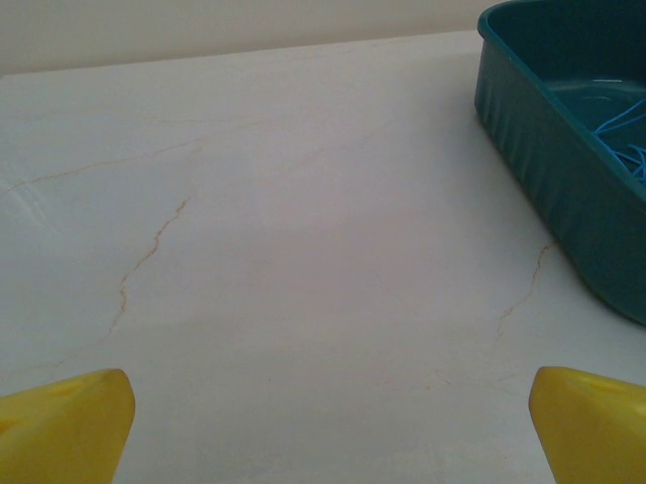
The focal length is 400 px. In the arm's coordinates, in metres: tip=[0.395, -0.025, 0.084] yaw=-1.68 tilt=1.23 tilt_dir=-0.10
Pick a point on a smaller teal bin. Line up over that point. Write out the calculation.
Smaller teal bin: pixel (563, 61)
Spot straight below the gripper: (336, 471)
Gap right in the image ≈ 0.180 m
Gap up in the image ≈ 0.265 m
Image right, in the arm's axes = (cos(yaw), sin(yaw)) = (cos(-1.68), sin(-1.68)) = (-0.109, -0.994)
Image up, in the arm's axes = (-sin(yaw), cos(yaw)) = (0.994, -0.109)
Move = gap right * image right + gap up * image up = 0.180 * (-0.109, -0.994) + 0.265 * (0.994, -0.109) = (0.244, -0.208) m
Target = tip + move = (0.395, -0.025) + (0.244, -0.208) = (0.639, -0.233) m
Length of the move = sqrt(0.244^2 + (-0.208)^2) = 0.321 m
Already lined up (within 0.02 m)? 0.321 >= 0.02, so no
